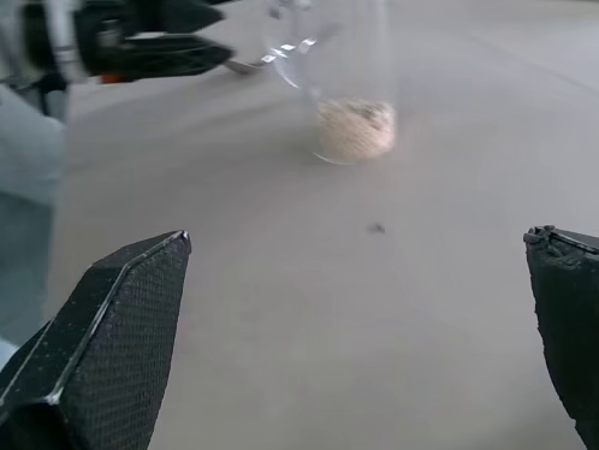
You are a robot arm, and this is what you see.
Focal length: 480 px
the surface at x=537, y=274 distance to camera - 92mm
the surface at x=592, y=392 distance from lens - 74mm
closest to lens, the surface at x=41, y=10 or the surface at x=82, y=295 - the surface at x=82, y=295
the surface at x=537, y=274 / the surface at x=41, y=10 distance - 326mm
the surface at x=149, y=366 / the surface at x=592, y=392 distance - 71mm
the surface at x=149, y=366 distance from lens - 79mm
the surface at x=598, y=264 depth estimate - 73mm
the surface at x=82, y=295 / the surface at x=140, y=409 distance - 20mm
